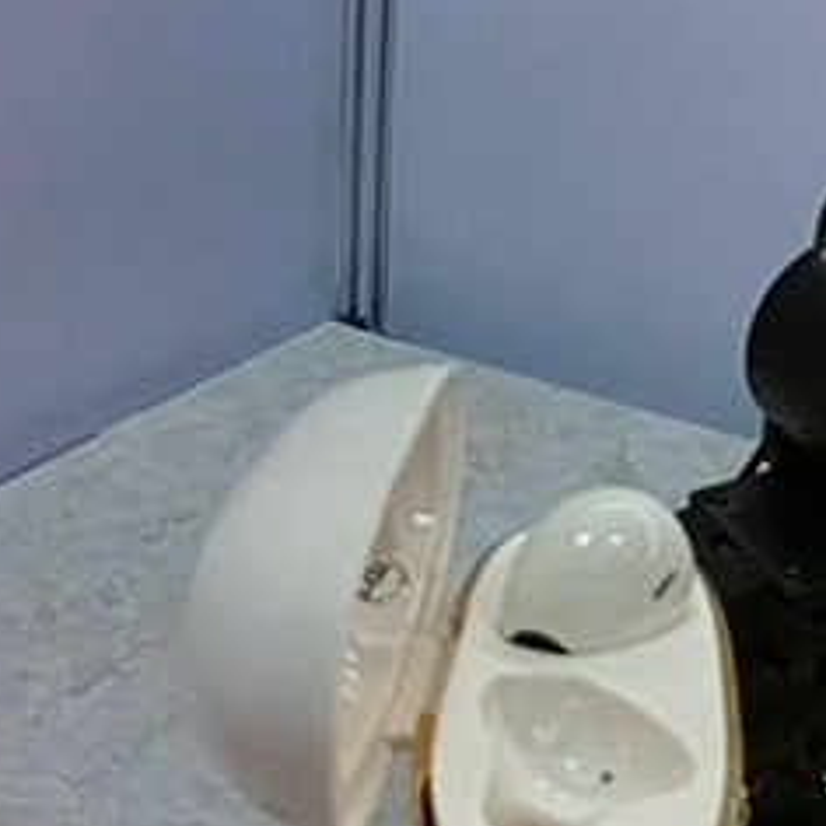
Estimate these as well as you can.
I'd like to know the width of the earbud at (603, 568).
13 millimeters
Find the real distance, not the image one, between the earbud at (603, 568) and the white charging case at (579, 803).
16 millimeters
